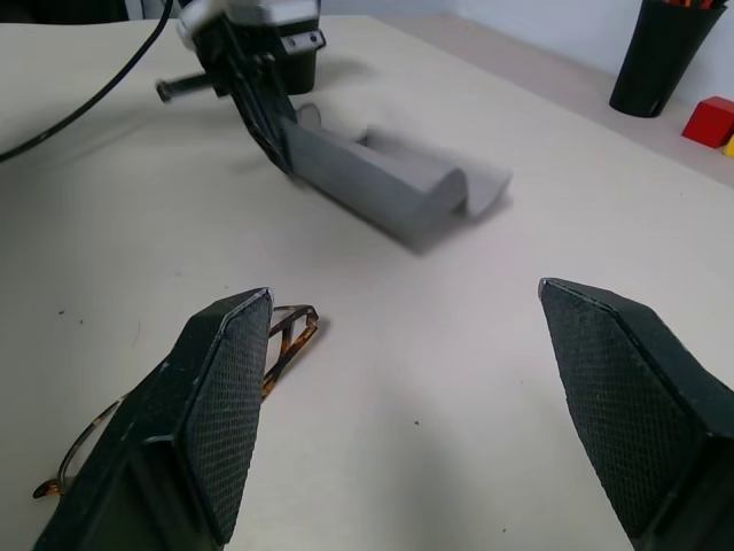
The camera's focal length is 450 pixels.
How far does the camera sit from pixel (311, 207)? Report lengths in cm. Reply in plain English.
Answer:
In camera coordinates, pixel (311, 207) has a depth of 33.5 centimetres.
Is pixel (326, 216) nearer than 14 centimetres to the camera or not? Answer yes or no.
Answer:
no
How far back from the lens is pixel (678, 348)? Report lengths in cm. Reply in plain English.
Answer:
From the viewpoint of this photo, pixel (678, 348) is 6.7 centimetres away.
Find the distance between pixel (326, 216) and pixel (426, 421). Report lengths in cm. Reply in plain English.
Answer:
The actual distance between pixel (326, 216) and pixel (426, 421) is close to 17.2 centimetres.
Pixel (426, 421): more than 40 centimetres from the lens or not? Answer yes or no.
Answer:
no
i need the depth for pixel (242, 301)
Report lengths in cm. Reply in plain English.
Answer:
In this image, the depth of pixel (242, 301) is roughly 8.6 centimetres.
